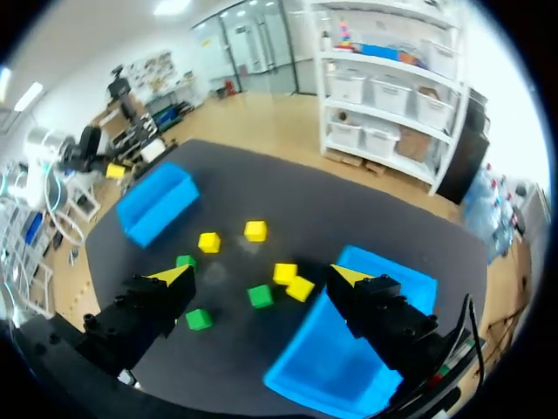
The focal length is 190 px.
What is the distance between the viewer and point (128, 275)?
350 mm

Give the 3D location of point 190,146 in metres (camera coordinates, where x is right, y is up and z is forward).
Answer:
(-0.331, 0.245, 0.710)

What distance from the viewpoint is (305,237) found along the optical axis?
0.345 m

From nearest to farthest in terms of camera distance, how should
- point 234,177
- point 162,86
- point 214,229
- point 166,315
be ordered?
point 166,315, point 214,229, point 234,177, point 162,86

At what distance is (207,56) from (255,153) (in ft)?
15.333

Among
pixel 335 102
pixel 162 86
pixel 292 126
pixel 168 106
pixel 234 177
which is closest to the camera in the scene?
pixel 234 177

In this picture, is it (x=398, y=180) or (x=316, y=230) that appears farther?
(x=398, y=180)

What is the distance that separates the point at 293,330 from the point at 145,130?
3126mm

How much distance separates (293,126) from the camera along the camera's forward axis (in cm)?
216.2

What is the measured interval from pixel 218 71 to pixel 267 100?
6.236 ft

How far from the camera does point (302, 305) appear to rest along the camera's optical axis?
263 mm

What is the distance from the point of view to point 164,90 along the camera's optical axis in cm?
319.3

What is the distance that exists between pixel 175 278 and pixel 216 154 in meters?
0.591

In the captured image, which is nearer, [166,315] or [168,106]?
[166,315]

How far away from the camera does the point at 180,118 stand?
3.402 metres

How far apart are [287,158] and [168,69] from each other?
3875 millimetres

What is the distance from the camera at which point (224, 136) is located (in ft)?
7.664

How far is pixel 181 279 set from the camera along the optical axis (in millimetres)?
85

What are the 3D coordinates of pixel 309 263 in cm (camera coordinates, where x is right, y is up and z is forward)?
(7.2, -10.5, 31.0)

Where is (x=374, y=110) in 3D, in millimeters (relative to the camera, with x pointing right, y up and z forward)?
(758, 668, 1034)

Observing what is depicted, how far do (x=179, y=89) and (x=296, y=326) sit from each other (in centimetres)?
496.7

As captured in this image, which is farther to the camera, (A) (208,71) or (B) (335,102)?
(A) (208,71)

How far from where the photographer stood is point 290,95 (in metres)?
3.014
